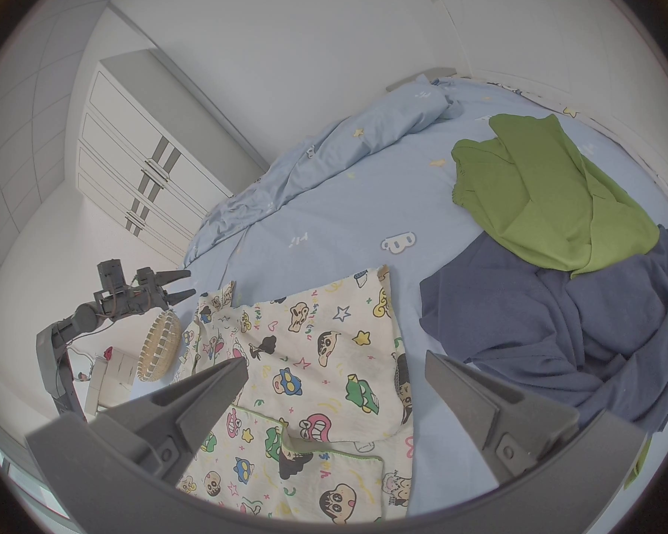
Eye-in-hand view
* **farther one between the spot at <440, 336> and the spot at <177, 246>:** the spot at <177, 246>
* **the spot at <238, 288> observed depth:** 460 millimeters
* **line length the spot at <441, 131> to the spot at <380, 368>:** 508 millimeters
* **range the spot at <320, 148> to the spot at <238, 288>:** 490 millimeters
